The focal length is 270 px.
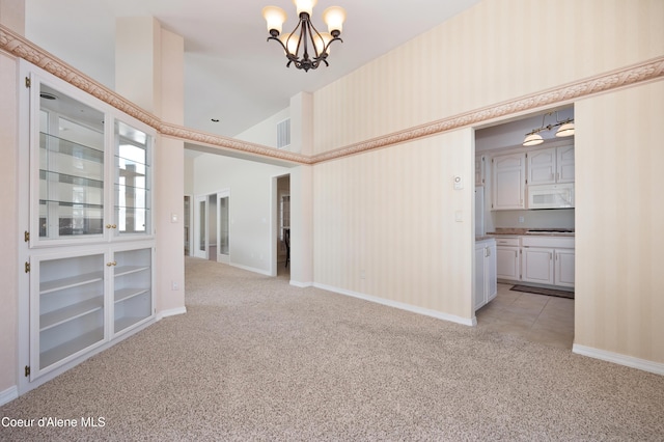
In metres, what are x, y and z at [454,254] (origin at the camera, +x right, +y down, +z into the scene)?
(1.42, 0.39, 3.16)

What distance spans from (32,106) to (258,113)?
4.44 metres

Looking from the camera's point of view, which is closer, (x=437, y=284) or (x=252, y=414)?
(x=252, y=414)

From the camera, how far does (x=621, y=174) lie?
2186 mm

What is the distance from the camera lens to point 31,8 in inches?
114

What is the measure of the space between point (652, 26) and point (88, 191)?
487 centimetres

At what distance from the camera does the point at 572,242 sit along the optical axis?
4461 millimetres

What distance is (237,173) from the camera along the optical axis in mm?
7289

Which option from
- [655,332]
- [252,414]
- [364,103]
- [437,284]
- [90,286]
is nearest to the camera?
[252,414]

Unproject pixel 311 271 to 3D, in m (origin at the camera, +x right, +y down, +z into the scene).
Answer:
(-0.37, 0.92, 5.02)

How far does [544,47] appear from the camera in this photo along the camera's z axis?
255 cm

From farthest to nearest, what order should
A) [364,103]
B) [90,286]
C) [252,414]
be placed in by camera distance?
[364,103] → [90,286] → [252,414]

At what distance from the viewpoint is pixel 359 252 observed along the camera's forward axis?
4.23 m

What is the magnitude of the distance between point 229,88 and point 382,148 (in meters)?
2.95

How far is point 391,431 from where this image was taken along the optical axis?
1497mm

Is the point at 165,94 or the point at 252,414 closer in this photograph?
the point at 252,414

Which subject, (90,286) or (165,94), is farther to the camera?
(165,94)

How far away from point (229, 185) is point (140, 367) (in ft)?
19.8

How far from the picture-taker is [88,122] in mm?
2486

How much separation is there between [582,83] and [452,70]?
126 cm

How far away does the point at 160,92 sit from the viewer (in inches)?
130

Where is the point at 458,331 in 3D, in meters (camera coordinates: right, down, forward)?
(1.33, 1.17, 2.89)

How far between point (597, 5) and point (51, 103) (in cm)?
447
